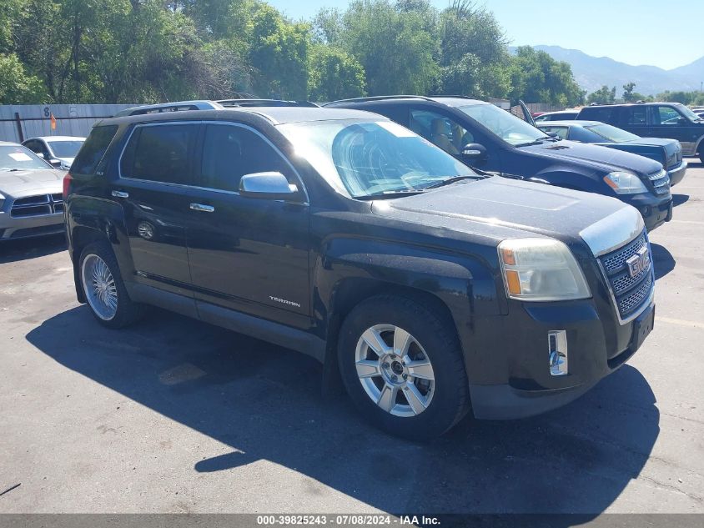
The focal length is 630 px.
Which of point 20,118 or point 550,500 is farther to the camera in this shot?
point 20,118

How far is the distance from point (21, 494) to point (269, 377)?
1.78 m

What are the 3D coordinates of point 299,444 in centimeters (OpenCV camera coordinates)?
(-31, 106, 371)

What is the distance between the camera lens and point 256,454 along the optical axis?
3.61 m

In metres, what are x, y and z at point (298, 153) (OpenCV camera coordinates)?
(-0.35, -0.73, 4.13)

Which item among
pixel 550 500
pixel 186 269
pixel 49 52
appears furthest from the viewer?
pixel 49 52

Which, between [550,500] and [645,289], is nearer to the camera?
[550,500]

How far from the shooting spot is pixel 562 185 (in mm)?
7350

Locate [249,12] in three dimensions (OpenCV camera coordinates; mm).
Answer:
(-7066, -17417, 43598)

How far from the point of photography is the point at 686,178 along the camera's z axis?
15.2 metres

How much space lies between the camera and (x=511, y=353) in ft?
10.5

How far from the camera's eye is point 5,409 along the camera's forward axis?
429cm

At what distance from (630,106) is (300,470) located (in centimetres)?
1576

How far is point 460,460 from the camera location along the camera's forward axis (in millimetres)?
3459

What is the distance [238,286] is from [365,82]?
47.0 meters

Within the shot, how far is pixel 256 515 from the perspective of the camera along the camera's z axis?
306cm

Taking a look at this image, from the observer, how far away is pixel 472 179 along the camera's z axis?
15.5 ft

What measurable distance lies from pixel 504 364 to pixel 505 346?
96 mm

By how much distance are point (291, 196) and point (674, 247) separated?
6127mm

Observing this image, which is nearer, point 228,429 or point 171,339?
point 228,429

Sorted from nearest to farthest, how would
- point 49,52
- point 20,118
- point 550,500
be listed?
point 550,500 → point 20,118 → point 49,52

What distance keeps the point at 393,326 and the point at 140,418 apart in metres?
1.81

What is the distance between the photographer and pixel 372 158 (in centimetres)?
443
